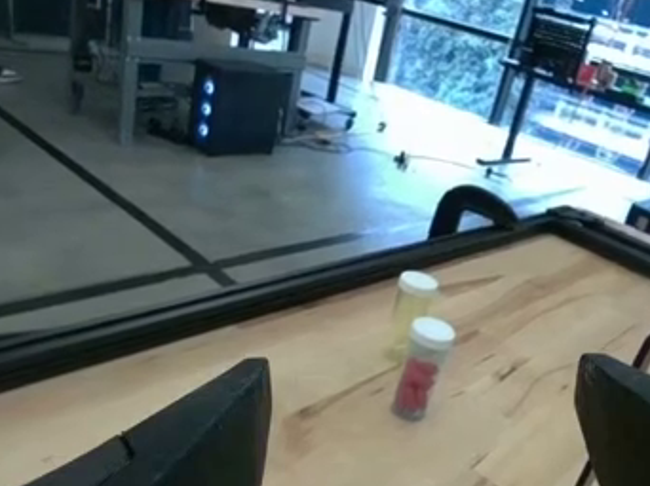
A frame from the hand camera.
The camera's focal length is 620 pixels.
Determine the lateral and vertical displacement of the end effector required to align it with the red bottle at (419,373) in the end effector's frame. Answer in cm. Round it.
Right: 2 cm, down: 13 cm.
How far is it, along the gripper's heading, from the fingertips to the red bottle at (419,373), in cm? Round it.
24 cm.
